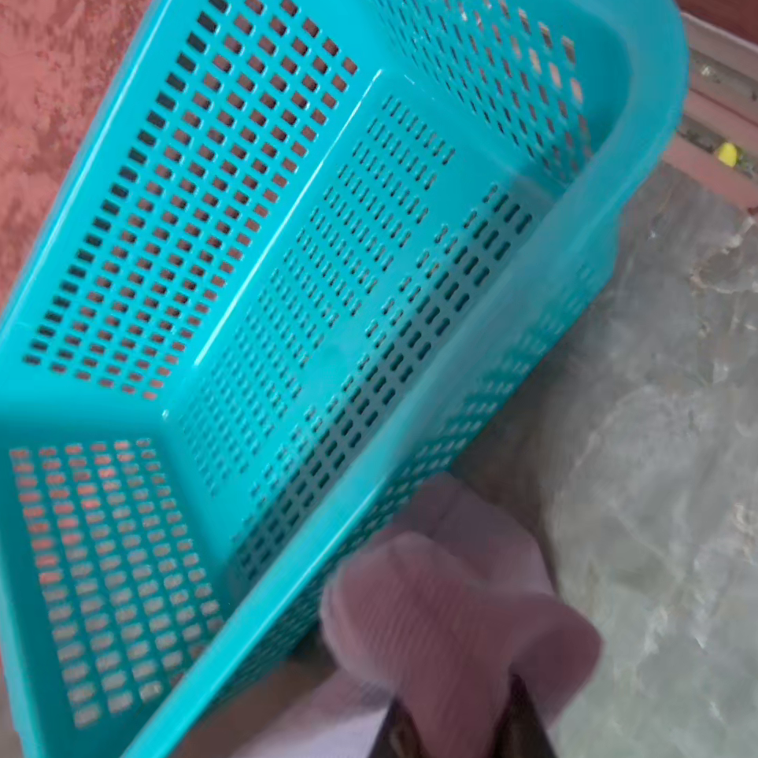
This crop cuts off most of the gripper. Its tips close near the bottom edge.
Q: In this wrist-cam shot, should you move up or down to point straight at the teal perforated basket seen at x=380, y=131?
a. down
b. up
A: b
Q: Where does the teal perforated basket seen at x=380, y=131 sit laterally compared with the fingertips?
a. 4.5 cm left
b. 4.5 cm right
A: a
Q: What depth does the camera see the teal perforated basket seen at x=380, y=131 at?
a. 20.9 cm
b. 31.0 cm
A: b
